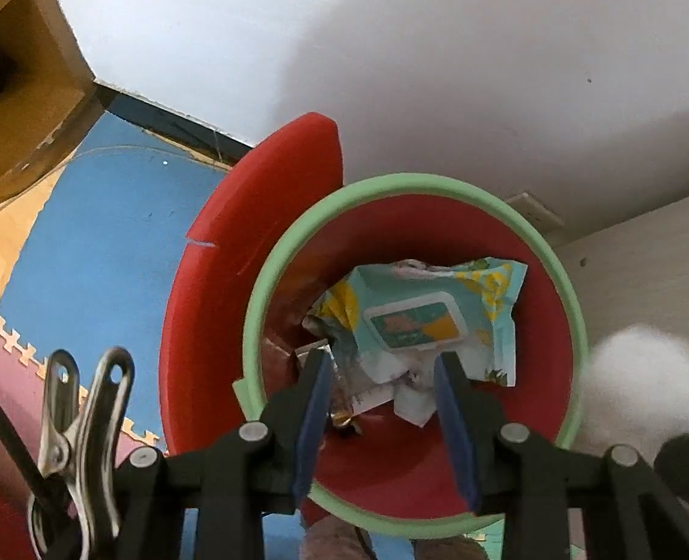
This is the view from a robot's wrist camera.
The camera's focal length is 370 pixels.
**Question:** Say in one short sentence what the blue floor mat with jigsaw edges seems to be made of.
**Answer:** It seems to be made of soft foam.

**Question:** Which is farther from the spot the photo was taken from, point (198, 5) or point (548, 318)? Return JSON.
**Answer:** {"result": "point (198, 5)"}

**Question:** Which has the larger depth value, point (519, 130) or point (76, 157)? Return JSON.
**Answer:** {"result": "point (76, 157)"}

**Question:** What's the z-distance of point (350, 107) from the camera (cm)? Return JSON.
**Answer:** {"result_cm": 41.2}

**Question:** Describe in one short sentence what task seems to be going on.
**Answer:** A gripper is held over a bin, seemingly to drop something in or take something out.

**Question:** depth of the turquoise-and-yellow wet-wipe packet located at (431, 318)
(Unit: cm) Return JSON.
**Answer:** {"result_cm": 33.4}

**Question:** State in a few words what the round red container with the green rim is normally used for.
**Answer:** Holding rubbish.

